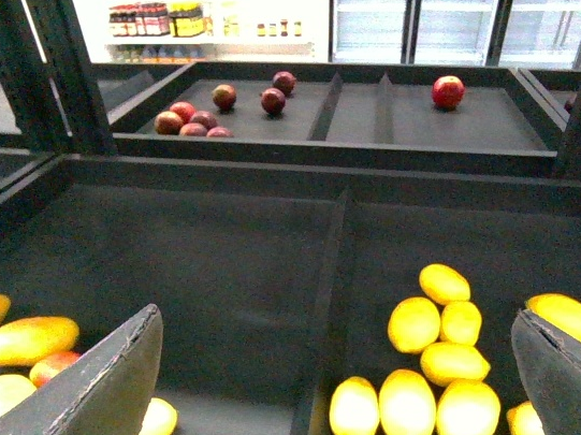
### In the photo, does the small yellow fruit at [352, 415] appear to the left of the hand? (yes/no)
no

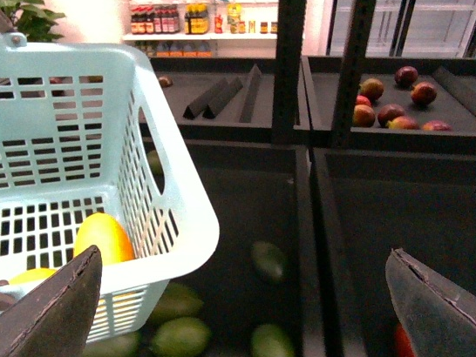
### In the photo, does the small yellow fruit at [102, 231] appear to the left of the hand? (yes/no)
yes

